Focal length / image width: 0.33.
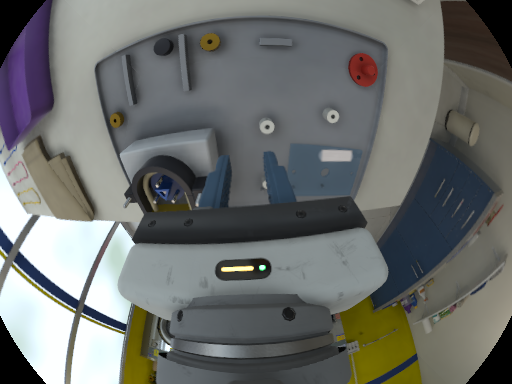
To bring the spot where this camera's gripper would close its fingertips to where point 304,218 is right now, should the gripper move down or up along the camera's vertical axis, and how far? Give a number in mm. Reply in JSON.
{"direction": "down", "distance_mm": 40}

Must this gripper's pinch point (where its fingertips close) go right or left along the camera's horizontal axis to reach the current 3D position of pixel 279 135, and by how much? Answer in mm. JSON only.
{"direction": "right", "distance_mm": 43}

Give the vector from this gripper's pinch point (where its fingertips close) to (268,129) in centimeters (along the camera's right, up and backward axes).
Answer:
(2.5, 5.5, -5.5)

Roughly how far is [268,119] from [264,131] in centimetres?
1.7

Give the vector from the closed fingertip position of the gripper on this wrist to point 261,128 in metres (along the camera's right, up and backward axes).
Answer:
(0.016, 0.055, -0.054)

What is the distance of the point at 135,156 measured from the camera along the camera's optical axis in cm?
19.0

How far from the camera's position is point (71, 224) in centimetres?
74.9

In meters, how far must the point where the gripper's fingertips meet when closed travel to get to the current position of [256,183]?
0.130

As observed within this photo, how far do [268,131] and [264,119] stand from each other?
0.68 inches

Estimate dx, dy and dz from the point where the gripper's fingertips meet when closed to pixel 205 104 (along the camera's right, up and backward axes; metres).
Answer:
(-0.060, 0.090, -0.043)

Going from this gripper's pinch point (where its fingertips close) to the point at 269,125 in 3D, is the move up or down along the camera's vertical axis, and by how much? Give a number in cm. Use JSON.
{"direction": "up", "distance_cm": 5.9}

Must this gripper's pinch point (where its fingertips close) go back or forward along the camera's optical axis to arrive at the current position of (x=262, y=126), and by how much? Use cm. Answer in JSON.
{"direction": "forward", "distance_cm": 5.2}

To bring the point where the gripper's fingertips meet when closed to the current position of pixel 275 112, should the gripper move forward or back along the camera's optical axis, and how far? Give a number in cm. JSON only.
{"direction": "forward", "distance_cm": 5.6}

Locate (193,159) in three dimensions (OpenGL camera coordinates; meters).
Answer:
(-0.078, 0.040, -0.201)

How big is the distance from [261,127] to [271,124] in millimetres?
14

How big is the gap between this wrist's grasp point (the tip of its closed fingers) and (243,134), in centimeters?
9.2

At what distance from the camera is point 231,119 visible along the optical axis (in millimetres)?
220

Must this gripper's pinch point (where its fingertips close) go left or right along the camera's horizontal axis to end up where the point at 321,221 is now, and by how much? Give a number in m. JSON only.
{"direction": "right", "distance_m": 0.036}

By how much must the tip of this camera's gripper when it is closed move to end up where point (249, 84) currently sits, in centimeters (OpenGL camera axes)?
(0.0, 11.1, -3.0)

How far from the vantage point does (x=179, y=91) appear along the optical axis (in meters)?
0.188
